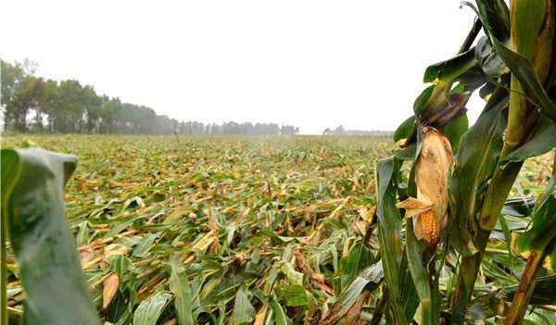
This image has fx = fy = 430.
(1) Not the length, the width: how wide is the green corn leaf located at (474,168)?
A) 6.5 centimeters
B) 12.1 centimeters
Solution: A) 6.5 centimeters
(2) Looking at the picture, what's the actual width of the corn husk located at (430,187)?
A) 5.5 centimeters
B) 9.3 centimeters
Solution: A) 5.5 centimeters
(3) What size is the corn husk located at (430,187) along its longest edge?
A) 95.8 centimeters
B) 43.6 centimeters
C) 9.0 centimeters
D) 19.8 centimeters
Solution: D) 19.8 centimeters
